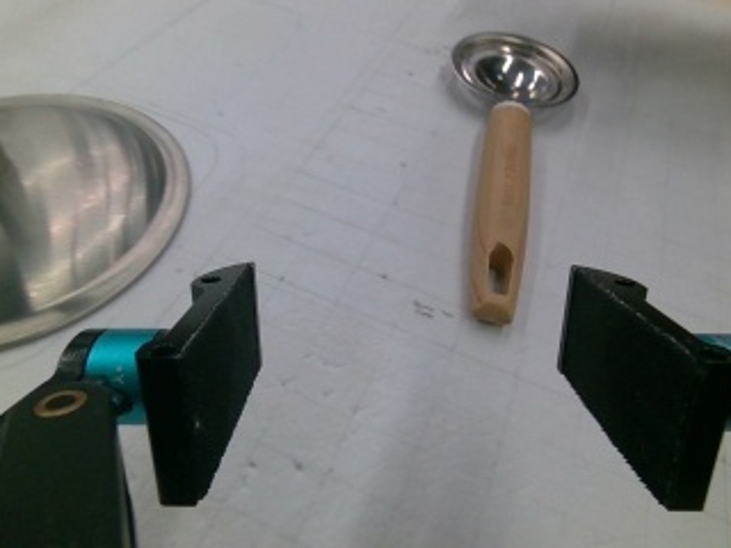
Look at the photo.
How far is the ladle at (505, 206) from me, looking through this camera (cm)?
About 21.6 cm.
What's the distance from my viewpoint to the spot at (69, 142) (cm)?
22.5 cm.
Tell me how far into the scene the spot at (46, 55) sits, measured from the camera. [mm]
Looks like 284 mm.
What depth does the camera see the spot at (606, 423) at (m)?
It's 0.090 m away.
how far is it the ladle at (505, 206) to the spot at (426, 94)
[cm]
Somewhere around 11.3 cm.
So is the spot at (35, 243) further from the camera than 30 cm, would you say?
No.
